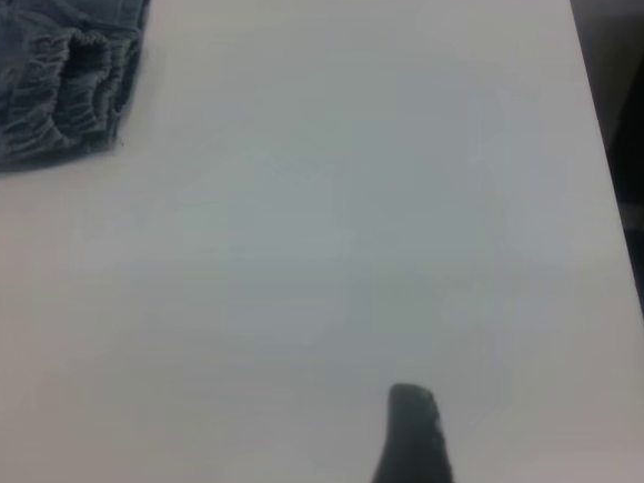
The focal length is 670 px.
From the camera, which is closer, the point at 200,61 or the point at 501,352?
the point at 501,352

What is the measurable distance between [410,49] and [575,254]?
0.243 metres

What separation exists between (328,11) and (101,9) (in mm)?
215

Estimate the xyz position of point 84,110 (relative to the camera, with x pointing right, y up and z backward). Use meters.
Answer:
(-0.184, 0.102, -0.529)

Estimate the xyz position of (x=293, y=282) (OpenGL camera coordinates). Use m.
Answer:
(-0.020, -0.029, -0.474)

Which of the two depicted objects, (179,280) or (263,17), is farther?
(263,17)

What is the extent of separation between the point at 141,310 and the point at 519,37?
406mm

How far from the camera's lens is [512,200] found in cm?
51.0

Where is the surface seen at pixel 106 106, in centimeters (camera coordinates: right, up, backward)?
(-17.6, 11.1, -55.6)

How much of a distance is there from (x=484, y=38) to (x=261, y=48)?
20.1 centimetres

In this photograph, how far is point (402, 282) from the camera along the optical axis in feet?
1.546

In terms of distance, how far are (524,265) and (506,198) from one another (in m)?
0.060

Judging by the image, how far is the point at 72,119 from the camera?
52.6 cm

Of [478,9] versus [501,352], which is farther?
[478,9]

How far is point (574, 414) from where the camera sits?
41.7cm

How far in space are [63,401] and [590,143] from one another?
1.412 feet

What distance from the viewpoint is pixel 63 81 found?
1.753 feet

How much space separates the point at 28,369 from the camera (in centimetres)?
44.5

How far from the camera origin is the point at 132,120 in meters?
0.569

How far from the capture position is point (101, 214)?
51.5cm

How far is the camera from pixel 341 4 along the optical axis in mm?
645
